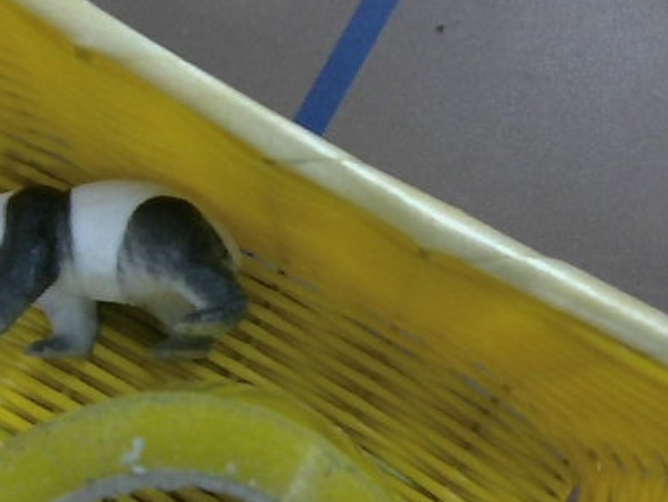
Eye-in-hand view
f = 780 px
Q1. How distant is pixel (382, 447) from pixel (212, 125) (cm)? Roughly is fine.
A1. 10

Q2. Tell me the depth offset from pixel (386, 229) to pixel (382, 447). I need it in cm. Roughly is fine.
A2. 5

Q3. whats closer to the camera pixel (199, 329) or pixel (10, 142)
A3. pixel (199, 329)

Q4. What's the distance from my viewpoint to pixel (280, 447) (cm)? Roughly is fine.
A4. 12

